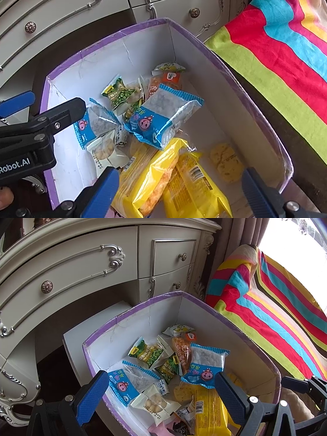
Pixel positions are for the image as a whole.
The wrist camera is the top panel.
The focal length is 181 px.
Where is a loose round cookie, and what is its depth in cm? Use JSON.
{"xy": [226, 164], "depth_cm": 24.7}
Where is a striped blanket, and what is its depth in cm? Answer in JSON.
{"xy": [324, 61], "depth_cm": 21.3}
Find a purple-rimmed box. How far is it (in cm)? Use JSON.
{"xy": [166, 23], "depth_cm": 27.6}
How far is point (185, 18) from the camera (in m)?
0.394
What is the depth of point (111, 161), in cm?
25.9
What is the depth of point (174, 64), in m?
0.313
